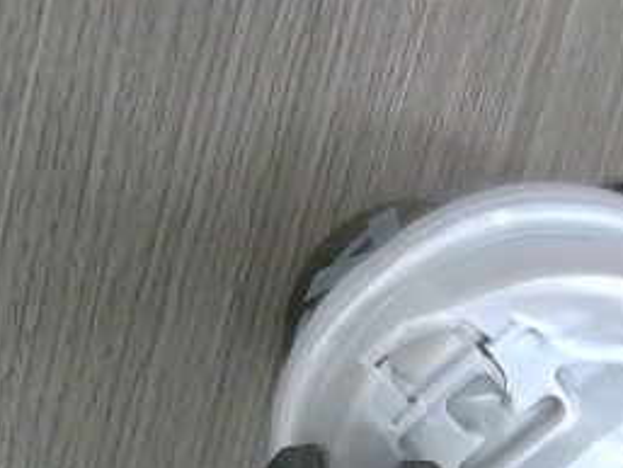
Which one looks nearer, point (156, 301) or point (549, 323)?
point (549, 323)

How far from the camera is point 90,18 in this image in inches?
8.15

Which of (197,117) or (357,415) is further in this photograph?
(197,117)

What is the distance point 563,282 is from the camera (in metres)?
0.156

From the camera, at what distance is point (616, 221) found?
0.164 meters

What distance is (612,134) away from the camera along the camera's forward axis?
272 mm

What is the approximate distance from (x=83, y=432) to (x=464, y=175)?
0.380 feet

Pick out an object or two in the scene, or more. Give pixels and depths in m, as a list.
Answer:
- white lid [566,425]: 0.159 m

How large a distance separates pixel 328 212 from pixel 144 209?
46mm

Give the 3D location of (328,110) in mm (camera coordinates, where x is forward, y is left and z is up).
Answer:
(233, -4, 29)

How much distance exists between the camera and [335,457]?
15.9 cm

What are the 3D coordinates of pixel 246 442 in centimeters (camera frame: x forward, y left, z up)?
(23.5, 1.6, -5.2)

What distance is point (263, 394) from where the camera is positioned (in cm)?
23.5

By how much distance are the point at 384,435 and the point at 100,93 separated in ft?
0.326

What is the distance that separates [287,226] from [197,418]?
5.1cm

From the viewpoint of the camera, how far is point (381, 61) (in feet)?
0.779

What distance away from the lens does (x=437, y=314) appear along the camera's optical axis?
0.518ft

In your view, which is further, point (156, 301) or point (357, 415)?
point (156, 301)
